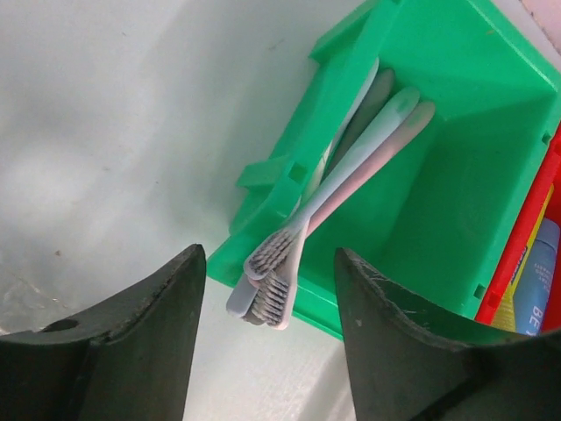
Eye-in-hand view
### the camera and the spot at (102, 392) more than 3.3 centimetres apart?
Yes.

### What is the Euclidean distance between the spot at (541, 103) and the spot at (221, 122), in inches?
About 6.9 inches.

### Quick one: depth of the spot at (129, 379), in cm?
About 7.1 centimetres.

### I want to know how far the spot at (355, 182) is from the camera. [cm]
About 20.6 centimetres.

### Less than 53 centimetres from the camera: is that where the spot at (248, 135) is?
Yes.

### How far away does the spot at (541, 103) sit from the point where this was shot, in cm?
About 20.6 centimetres.

